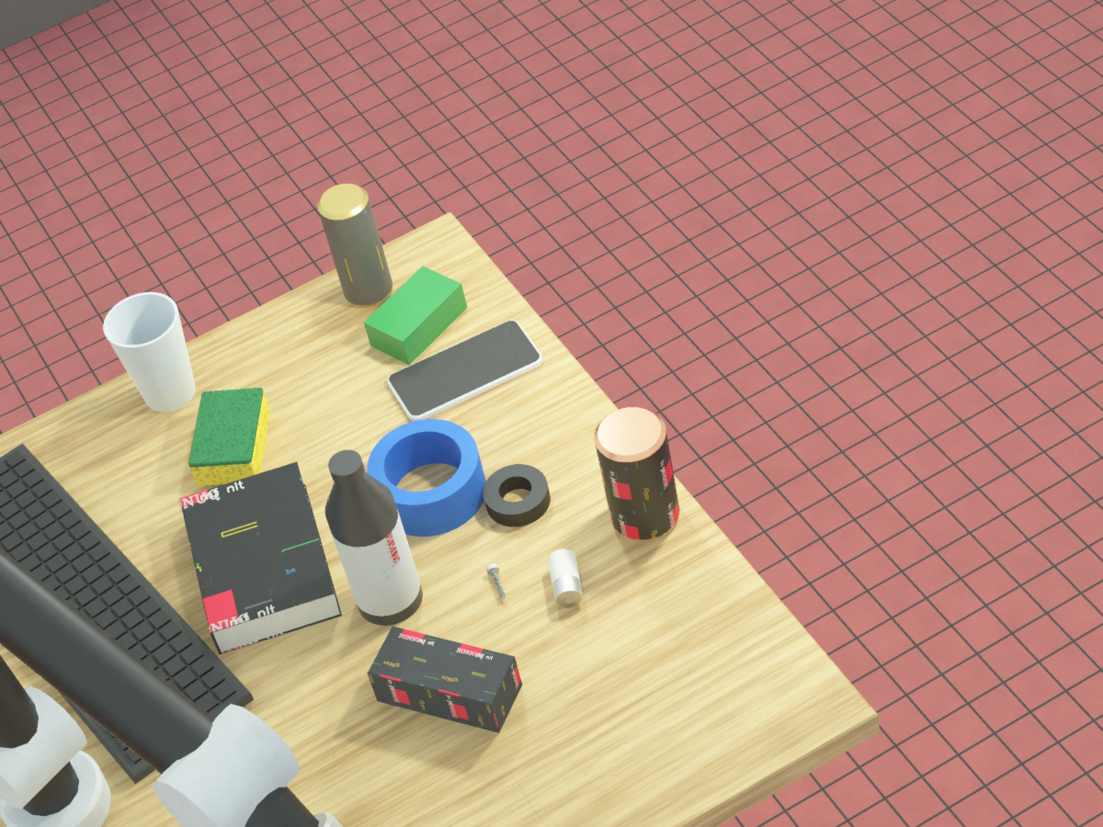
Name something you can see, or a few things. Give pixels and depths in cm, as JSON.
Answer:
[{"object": "bottle", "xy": [371, 543], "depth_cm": 204.9}]

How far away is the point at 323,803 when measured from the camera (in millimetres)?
2015

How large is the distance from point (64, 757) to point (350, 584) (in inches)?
12.05

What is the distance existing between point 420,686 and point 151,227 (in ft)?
5.58

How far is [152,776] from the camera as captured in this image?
2.06 metres

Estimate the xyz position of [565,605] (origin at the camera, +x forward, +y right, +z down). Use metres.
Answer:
(2.113, 0.013, 0.176)

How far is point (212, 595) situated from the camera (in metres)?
2.15

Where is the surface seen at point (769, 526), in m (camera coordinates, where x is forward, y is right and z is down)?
(2.984, 0.283, 0.147)

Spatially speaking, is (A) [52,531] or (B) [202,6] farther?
(B) [202,6]

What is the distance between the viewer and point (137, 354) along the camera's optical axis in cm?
228.6

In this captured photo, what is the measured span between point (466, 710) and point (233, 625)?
245 mm

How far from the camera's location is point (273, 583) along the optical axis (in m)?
2.15

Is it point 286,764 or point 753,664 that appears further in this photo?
point 753,664

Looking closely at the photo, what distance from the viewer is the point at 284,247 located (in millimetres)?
3485

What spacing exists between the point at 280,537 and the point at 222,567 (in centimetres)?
6.1

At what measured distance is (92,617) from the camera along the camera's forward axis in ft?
7.14

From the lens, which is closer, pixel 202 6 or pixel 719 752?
pixel 719 752

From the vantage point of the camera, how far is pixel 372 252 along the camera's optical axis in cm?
237.4
